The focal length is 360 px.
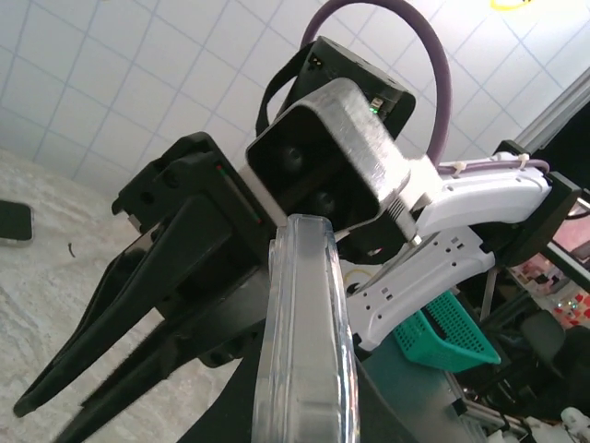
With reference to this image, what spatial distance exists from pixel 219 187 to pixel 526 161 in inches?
14.28

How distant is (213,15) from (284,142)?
20.65 inches

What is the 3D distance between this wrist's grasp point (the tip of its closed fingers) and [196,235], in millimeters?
56

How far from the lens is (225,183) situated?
5.59 inches

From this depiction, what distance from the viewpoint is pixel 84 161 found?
2.074 ft

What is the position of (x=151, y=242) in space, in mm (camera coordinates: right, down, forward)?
(-59, 8, 150)

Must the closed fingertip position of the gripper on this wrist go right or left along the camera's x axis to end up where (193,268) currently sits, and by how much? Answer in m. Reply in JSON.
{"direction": "left", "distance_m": 0.036}

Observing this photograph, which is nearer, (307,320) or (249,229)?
(307,320)

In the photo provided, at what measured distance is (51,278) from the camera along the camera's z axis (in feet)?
1.404

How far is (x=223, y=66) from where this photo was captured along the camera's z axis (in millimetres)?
581

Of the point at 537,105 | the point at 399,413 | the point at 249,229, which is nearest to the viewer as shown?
the point at 249,229

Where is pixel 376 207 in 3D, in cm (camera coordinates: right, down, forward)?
(2.4, -0.5, 10.7)

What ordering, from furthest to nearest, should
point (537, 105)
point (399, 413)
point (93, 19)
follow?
point (537, 105)
point (399, 413)
point (93, 19)

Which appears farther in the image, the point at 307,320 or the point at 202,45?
the point at 202,45

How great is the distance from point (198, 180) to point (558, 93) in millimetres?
807

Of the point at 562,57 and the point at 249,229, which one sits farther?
the point at 562,57

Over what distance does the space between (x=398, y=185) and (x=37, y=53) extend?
64.4 centimetres

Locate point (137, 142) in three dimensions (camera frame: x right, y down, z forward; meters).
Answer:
(-0.273, -0.141, 0.628)

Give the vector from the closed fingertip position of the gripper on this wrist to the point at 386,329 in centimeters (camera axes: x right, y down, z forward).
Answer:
(11.4, 9.9, 35.2)

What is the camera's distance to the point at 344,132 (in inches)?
4.08

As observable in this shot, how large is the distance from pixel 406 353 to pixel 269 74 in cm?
63.7

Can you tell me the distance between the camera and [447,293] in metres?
0.982

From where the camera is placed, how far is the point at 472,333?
35.40 inches

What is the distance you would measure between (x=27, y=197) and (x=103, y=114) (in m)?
0.183

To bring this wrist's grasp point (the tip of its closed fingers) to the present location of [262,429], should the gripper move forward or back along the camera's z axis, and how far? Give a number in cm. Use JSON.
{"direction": "back", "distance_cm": 4.4}

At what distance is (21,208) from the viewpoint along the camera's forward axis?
1.519 ft

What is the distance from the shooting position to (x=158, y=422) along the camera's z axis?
38.1 centimetres
